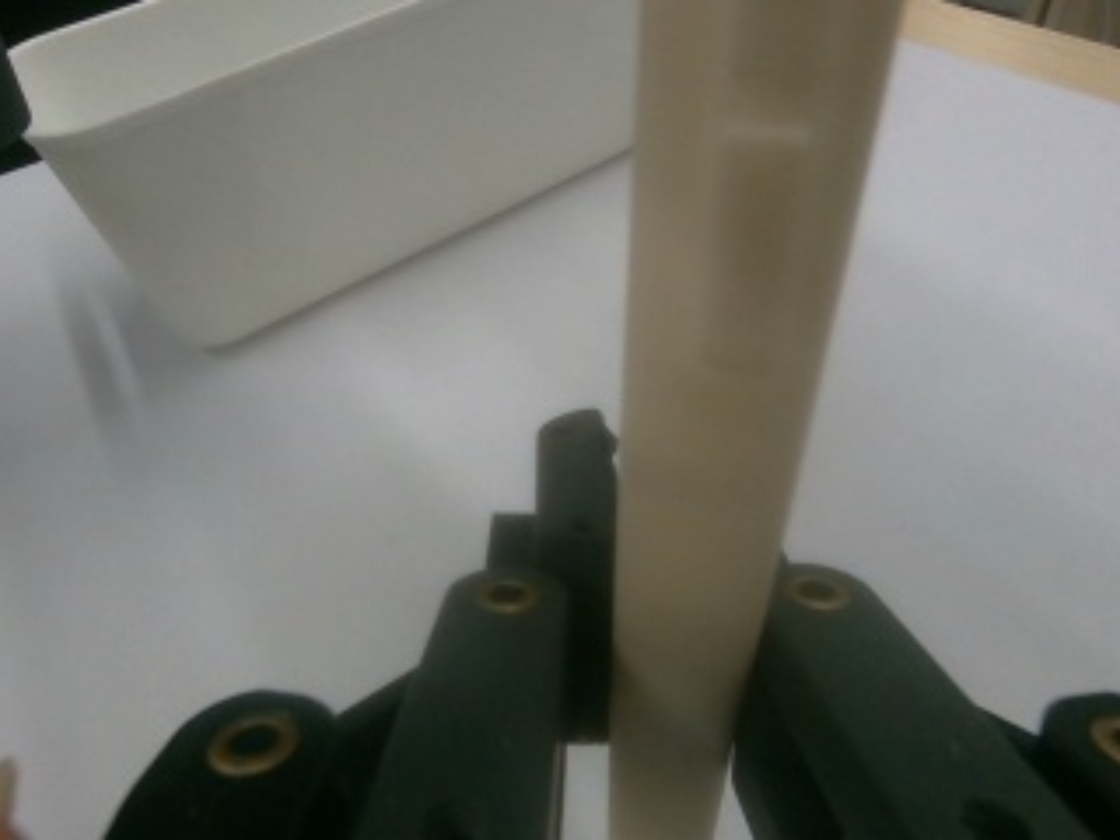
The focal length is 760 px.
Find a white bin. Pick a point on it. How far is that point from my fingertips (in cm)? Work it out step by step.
Where the fingertips would meet: at (611, 464), depth ≈ 11.2 cm
White bin: at (278, 138), depth ≈ 25.2 cm
Ahead = object depth − fingertip depth = 25.2 − 11.2 = 14.0 cm
Right of the fingertips ≈ -9.9 cm
Down from the fingertips ≈ -10.0 cm
Distance = √(ahead² + right² + down²) = √(14.0² + (-9.9)² + (-10.0)²) = 19.8 cm
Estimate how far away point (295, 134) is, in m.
0.254
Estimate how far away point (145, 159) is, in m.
0.233
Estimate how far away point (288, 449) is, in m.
0.256
